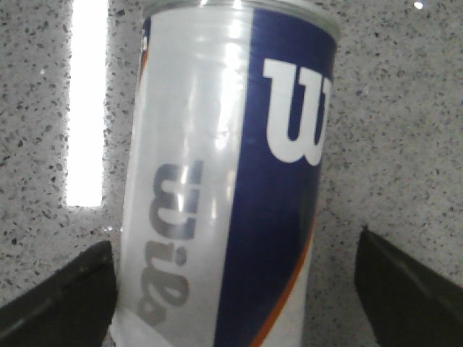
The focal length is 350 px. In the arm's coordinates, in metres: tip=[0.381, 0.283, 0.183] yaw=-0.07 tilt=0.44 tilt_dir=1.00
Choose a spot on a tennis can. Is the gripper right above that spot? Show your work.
Tennis can: pixel (235, 75)
Where the gripper would land: (236, 262)
Gap right in the picture ≈ -0.007 m
Gap up in the picture ≈ 0.053 m
Picture right, in the arm's axes = (cos(yaw), sin(yaw)) = (cos(-0.07), sin(-0.07)) = (0.998, -0.070)
Picture up, in the arm's axes = (-sin(yaw), cos(yaw)) = (0.070, 0.998)
Move = gap right × picture right + gap up × picture up = -0.007 × (0.998, -0.070) + 0.053 × (0.070, 0.998) = (-0.003, 0.053) m
New position = tip + move = (0.381, 0.283) + (-0.003, 0.053) = (0.378, 0.336) m
Length of the move = √((-0.003)² + 0.053²) = 0.053 m
Lined up (within 0.02 m)? 0.053 ≥ 0.02, so no
